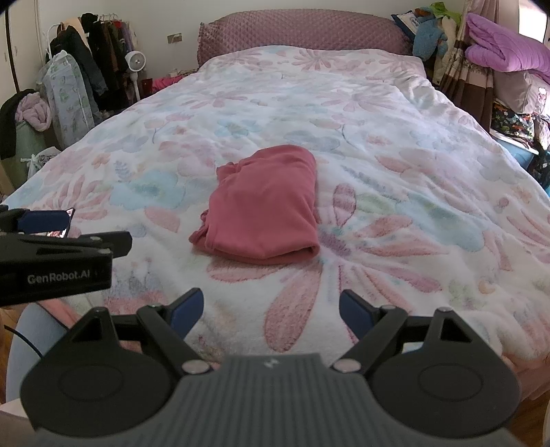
- distance from camera to the headboard at x=299, y=31: 1.64 metres
- closer one (the surface at x=279, y=304, the surface at x=267, y=63): the surface at x=279, y=304
- the surface at x=365, y=41 camera distance: 1.53 metres
- range to the surface at x=370, y=86: 1.10 metres
- nearer item, the surface at x=293, y=243 vs the surface at x=87, y=56: the surface at x=293, y=243
- measured depth of the surface at x=490, y=253: 0.31 metres
